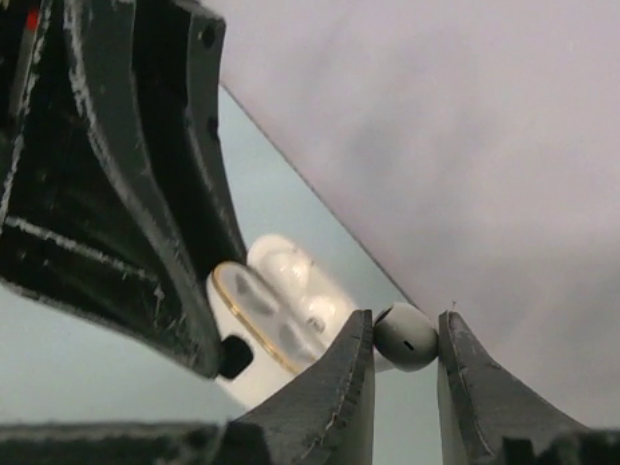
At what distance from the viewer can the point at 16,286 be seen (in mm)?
203

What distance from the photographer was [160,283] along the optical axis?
0.196 metres

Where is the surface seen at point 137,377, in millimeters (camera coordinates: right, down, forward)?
(-148, 127, 528)

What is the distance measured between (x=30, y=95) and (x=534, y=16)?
1.394 feet

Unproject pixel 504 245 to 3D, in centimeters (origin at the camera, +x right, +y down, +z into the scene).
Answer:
(19.7, 1.3, 56.2)

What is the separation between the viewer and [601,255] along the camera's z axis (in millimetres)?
486

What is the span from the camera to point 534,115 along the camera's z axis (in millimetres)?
499

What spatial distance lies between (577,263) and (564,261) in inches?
0.54

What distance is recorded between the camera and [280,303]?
0.668 ft

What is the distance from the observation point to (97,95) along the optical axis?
18.2cm

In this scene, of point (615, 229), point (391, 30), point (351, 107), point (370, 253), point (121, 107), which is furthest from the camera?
point (370, 253)

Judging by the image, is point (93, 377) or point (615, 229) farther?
point (93, 377)

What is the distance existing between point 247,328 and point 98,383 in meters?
0.370

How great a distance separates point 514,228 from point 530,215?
0.024 metres

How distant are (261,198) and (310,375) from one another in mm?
621

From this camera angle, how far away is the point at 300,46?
27.65 inches

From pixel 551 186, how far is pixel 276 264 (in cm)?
37.8

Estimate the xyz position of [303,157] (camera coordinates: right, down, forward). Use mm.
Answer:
(-6, -96, 759)

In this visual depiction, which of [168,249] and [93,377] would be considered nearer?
[168,249]

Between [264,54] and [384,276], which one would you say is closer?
[384,276]

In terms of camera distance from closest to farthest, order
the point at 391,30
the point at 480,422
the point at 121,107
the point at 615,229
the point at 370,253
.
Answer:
the point at 480,422, the point at 121,107, the point at 615,229, the point at 391,30, the point at 370,253

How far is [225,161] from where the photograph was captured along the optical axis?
0.741 metres

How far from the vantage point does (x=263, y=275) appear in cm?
21.2
